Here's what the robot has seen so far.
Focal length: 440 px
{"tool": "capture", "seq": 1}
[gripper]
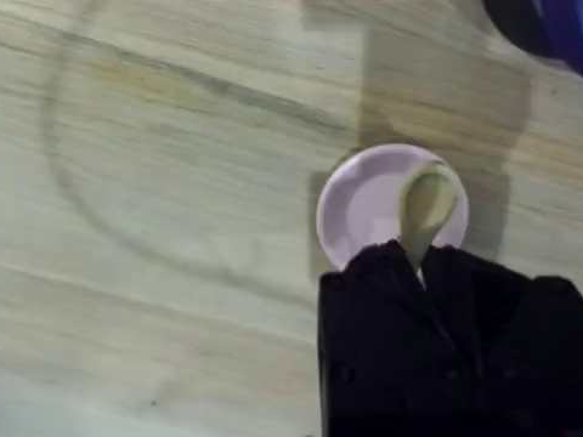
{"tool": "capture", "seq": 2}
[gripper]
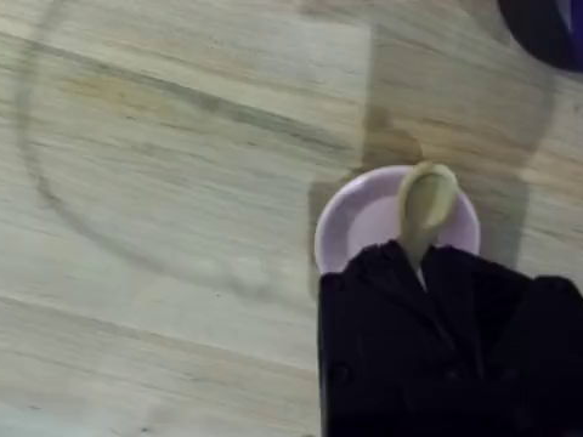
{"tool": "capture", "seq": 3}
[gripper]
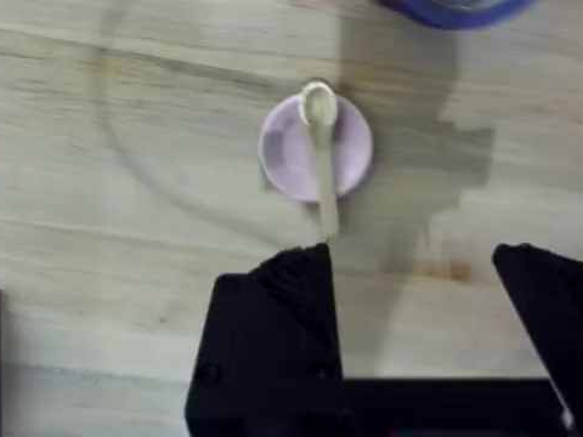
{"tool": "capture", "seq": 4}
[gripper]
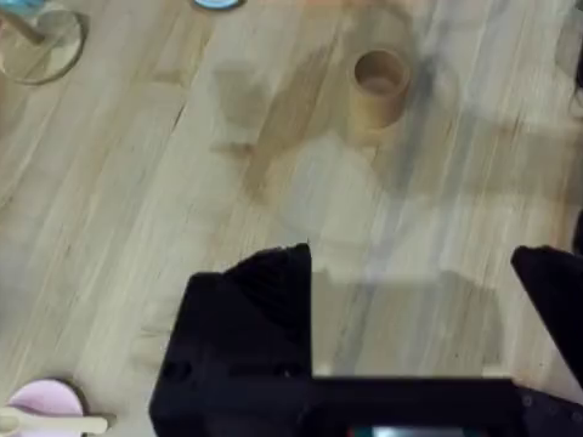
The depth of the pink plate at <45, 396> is 410 millimetres.
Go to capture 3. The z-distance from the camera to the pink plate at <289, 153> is 316 millimetres.
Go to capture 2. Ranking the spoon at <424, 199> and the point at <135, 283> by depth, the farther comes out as the point at <135, 283>.
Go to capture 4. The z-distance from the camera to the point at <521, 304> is 389 millimetres.
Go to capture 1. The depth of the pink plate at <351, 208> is 232 millimetres.
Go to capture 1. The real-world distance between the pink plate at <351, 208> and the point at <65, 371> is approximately 210 millimetres.
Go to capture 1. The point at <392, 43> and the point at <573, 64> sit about 81 millimetres from each other.
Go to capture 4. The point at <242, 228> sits 437 millimetres from the camera.
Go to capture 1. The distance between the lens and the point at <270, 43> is 214 millimetres.
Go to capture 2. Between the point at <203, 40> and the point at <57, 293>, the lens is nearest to the point at <203, 40>.
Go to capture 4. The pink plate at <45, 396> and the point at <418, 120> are 438 millimetres apart.
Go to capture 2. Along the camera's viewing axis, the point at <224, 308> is 243 millimetres out.
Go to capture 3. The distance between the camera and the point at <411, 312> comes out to 375 millimetres.
